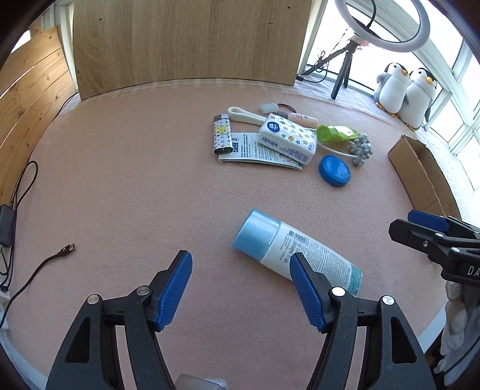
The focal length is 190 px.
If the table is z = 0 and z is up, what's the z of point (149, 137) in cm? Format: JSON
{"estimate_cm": 0.0}
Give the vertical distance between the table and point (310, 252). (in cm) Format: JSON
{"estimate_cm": 2.8}
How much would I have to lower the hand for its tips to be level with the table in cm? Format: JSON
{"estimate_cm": 4.4}
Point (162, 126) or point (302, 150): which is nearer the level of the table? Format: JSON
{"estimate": "point (162, 126)"}
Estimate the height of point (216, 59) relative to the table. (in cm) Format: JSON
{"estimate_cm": 4.7}
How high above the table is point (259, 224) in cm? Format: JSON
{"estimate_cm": 2.8}
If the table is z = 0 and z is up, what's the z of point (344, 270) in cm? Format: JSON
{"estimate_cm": 2.4}
